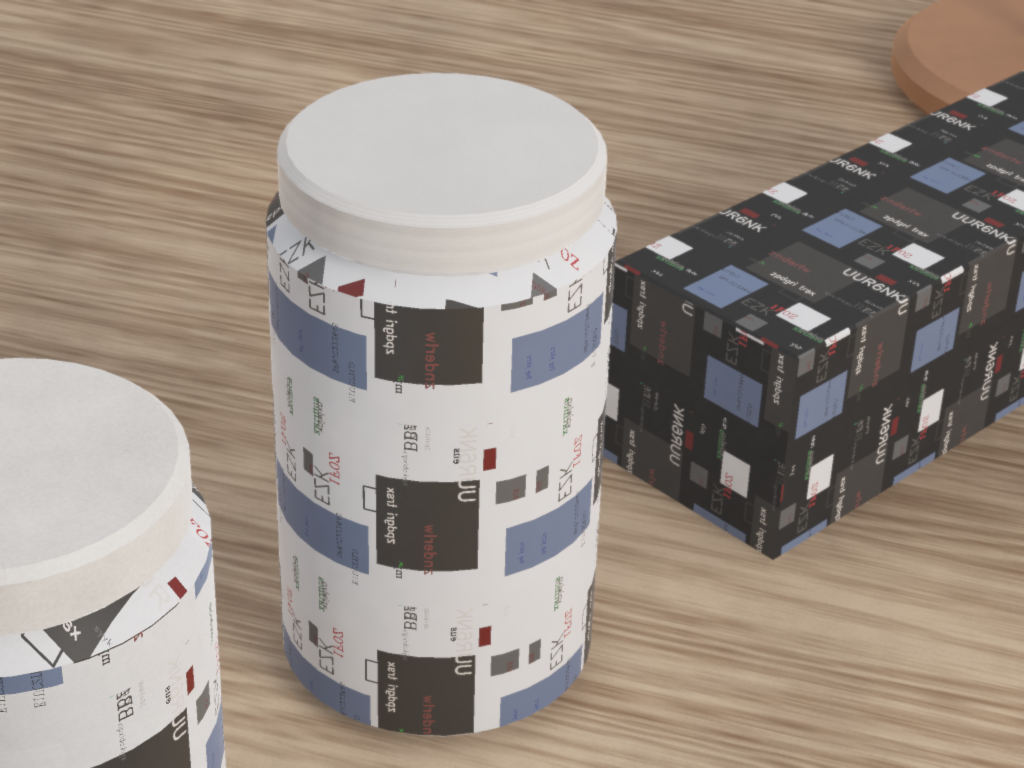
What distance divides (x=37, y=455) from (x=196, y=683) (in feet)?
0.178

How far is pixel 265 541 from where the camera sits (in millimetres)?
596

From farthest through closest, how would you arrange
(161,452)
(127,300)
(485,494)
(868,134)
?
(868,134) > (127,300) > (485,494) > (161,452)

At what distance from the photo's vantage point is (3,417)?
1.349ft

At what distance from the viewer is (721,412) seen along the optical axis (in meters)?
0.587

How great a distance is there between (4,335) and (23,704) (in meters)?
0.316

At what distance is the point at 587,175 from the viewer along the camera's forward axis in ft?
1.530

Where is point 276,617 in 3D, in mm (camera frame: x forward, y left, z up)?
(568, 63, -62)

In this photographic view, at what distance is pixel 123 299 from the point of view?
2.304ft

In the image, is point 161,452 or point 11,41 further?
point 11,41

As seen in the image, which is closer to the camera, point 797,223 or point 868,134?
point 797,223

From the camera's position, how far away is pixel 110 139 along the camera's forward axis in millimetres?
798

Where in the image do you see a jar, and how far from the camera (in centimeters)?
[439, 397], 46.8 centimeters

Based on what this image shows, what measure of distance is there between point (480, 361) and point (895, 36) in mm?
454

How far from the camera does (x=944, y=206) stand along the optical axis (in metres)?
0.629

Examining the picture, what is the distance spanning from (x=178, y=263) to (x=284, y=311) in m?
0.252

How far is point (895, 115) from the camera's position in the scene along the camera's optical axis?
32.83 inches

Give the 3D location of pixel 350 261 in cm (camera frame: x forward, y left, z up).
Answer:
(46.1, 3.5, 2.7)
